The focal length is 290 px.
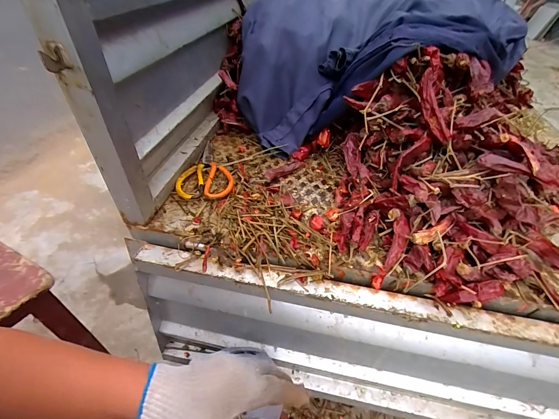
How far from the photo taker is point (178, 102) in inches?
21.74

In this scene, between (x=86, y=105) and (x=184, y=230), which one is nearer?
(x=86, y=105)

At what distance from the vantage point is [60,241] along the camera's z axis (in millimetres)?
1228

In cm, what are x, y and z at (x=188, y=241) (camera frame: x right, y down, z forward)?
(-14.2, 5.0, 44.8)

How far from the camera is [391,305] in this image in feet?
1.288

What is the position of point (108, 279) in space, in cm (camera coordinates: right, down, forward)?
(-64.7, 26.7, 108.6)

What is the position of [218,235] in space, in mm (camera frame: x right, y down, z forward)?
(-97, 41, 452)

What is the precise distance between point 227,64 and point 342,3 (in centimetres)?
36.4

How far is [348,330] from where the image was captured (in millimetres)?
443

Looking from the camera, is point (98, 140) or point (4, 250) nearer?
point (98, 140)

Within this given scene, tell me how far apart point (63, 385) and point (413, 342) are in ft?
1.434

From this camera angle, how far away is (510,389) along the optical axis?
1.548ft

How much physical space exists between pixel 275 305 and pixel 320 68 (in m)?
0.556

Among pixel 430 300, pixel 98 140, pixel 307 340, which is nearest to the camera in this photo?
pixel 98 140

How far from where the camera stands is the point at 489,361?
42.2cm

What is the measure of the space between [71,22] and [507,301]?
0.627 metres

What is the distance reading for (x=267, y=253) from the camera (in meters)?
0.437

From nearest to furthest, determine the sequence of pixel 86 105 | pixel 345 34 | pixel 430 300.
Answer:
pixel 86 105, pixel 430 300, pixel 345 34

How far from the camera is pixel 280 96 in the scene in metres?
0.774

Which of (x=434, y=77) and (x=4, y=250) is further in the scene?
(x=4, y=250)

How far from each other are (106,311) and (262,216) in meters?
0.848

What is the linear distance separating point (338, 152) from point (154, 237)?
42.1cm

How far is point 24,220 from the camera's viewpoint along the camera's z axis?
129.1cm
